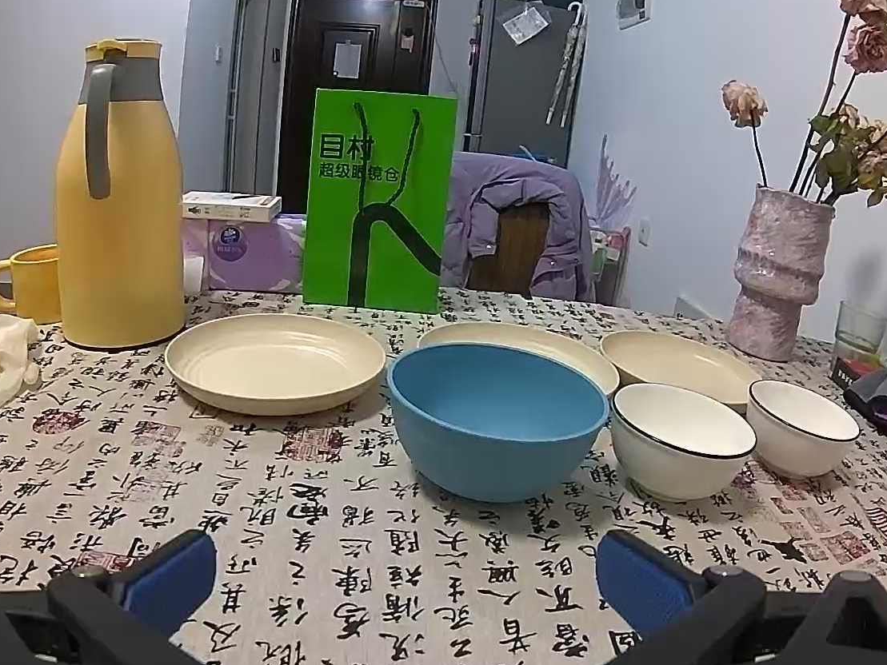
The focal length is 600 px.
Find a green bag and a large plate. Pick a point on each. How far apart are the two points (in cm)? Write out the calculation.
Green bag: at (381, 149), depth ≈ 69.5 cm
Large plate: at (243, 363), depth ≈ 57.5 cm
Offset in the image plane ≈ 29.8 cm
Depth offset = 69.5 − 57.5 = 12.0 cm
Distance = √(offset in the image plane² + depth offset²) = √(29.8² + 12.0²) = 32.1 cm
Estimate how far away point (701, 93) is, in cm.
161.6
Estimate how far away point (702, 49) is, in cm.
157.1
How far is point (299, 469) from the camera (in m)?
0.422
